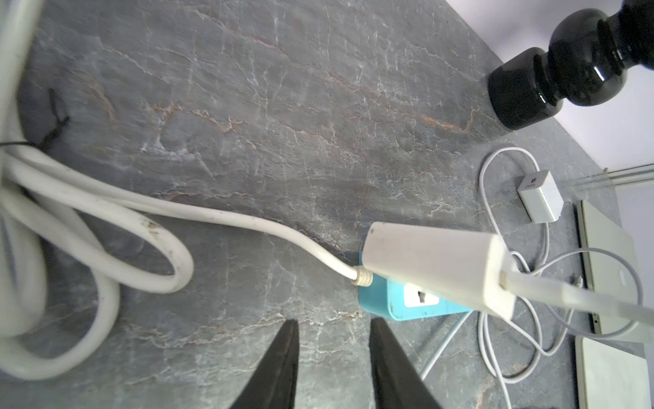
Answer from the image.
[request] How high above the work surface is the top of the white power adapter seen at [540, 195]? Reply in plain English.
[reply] It reaches 2.8 centimeters.
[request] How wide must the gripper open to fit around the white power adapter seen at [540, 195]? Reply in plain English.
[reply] Approximately 5.0 centimeters.
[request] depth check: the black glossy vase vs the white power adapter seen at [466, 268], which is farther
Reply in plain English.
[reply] The black glossy vase is the more distant one.
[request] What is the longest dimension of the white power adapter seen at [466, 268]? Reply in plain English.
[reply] Maybe 7.2 centimeters.
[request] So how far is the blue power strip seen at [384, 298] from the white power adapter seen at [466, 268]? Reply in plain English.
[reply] Around 6.2 centimeters, point to point.
